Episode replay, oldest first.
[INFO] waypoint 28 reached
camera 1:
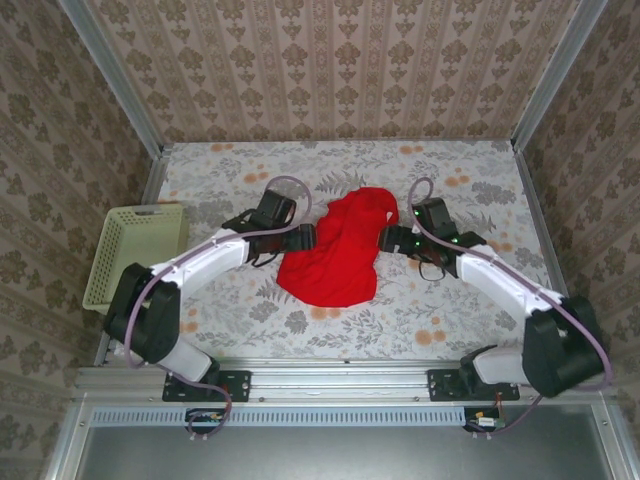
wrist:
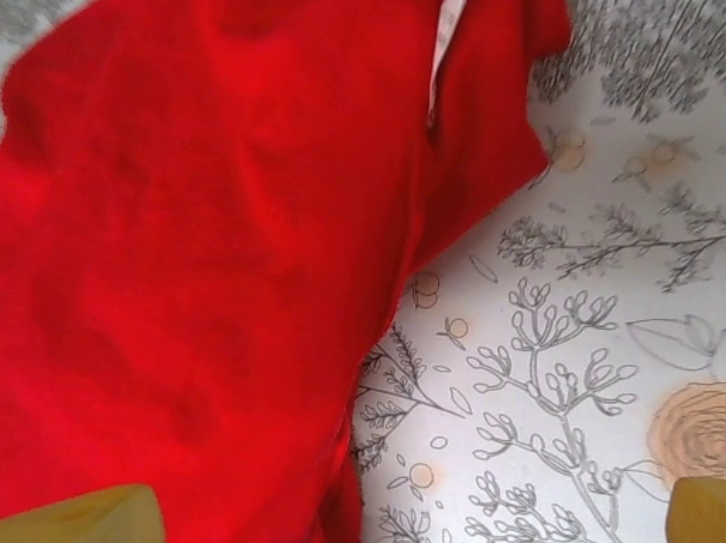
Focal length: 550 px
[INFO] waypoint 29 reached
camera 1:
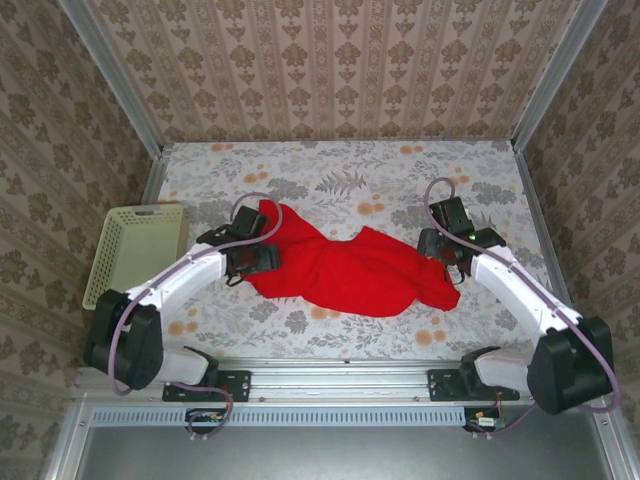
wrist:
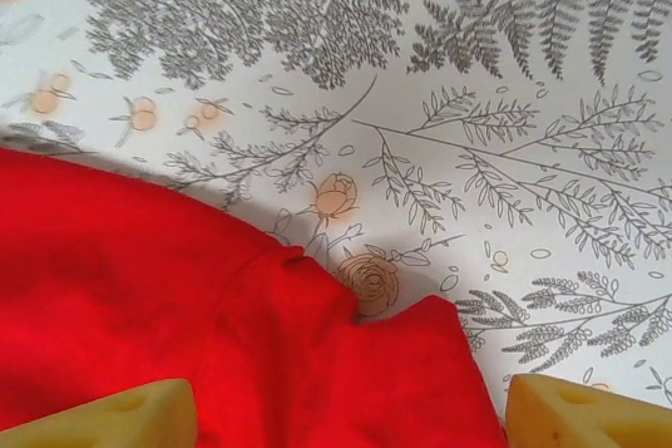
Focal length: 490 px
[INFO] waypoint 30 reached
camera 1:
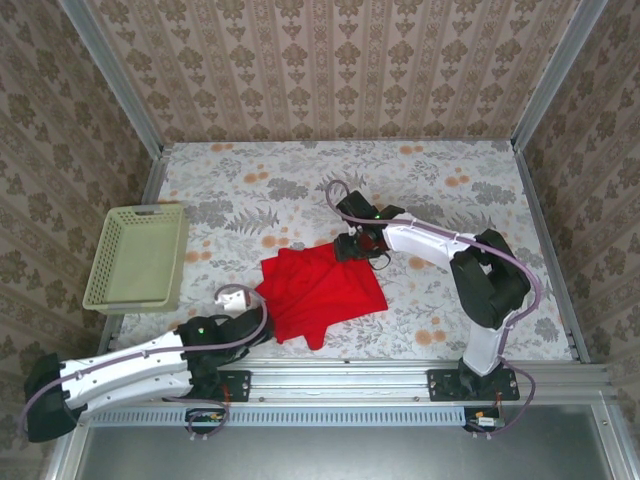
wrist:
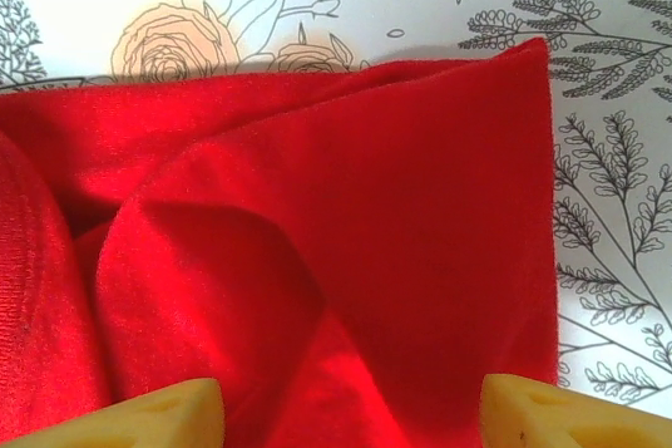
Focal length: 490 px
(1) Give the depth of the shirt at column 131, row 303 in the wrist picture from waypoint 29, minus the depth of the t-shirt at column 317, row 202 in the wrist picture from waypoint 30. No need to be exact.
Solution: 7 centimeters.
